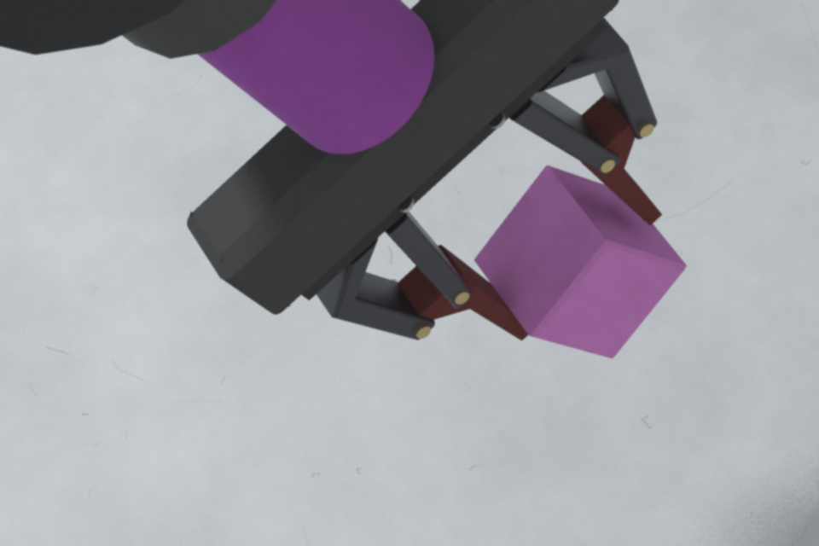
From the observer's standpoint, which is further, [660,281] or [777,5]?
[777,5]

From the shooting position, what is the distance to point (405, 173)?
2.409ft

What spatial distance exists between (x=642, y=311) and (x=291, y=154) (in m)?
0.141

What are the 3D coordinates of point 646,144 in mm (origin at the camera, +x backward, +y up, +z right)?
(-1043, 49, 91)

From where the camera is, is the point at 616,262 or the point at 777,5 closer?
the point at 616,262

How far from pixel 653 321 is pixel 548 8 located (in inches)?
12.04

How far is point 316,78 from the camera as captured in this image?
26.89 inches

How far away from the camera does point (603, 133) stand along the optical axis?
2.555 ft

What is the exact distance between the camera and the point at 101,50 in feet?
3.504

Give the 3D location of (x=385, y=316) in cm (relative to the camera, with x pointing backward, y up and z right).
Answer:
(-77.7, -1.2, -0.7)

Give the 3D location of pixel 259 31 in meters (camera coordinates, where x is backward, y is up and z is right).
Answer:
(-0.663, 0.059, -0.037)

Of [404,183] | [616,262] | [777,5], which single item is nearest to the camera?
[404,183]

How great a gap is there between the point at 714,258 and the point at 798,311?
38 mm

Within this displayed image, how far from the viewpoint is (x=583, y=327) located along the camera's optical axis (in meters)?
0.808

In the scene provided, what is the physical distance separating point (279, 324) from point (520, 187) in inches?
4.24

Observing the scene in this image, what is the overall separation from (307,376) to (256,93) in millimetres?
319

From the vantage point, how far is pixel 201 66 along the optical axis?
1064 millimetres

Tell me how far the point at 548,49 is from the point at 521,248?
9.7 cm

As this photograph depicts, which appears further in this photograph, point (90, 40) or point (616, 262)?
point (616, 262)

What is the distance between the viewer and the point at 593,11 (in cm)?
72.7

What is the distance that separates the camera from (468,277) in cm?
78.8

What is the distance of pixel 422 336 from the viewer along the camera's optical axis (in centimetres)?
78.9

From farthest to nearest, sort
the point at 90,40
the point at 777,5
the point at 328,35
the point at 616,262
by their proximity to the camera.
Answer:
the point at 777,5 → the point at 616,262 → the point at 328,35 → the point at 90,40
